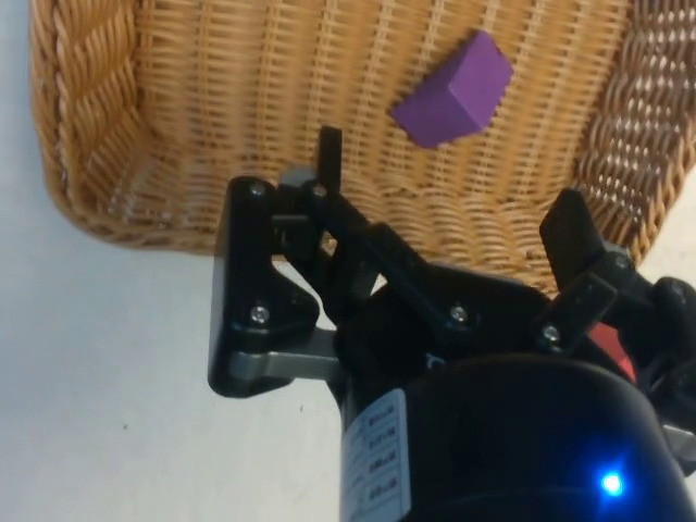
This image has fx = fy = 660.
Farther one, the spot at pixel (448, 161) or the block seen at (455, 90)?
spot at pixel (448, 161)
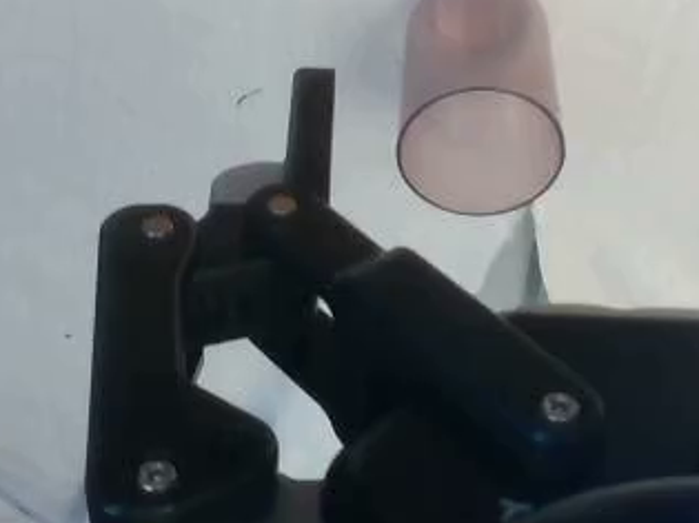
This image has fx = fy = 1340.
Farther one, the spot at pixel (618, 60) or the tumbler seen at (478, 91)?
spot at pixel (618, 60)
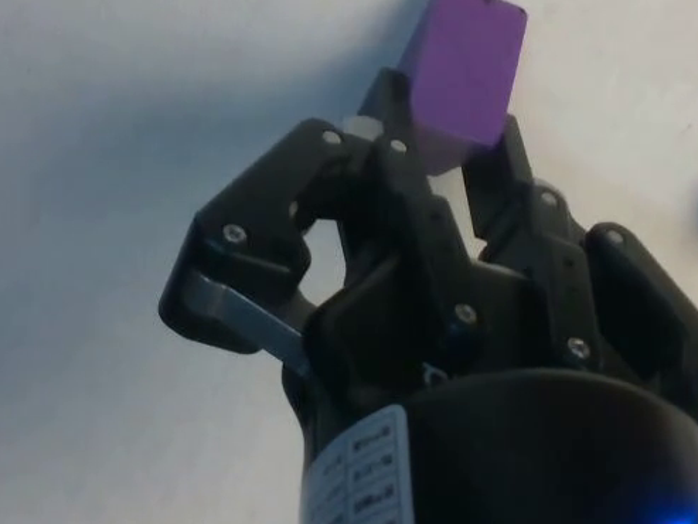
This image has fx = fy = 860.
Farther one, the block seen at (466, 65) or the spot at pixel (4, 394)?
spot at pixel (4, 394)
